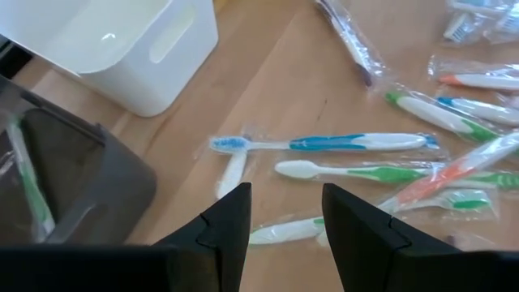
sideways offset the blue toothbrush at x=325, y=142 vs gripper -> 4.1 cm to the right.
Estimate the distance between the camera and the blue toothbrush at x=325, y=142. -> 21.3 cm.
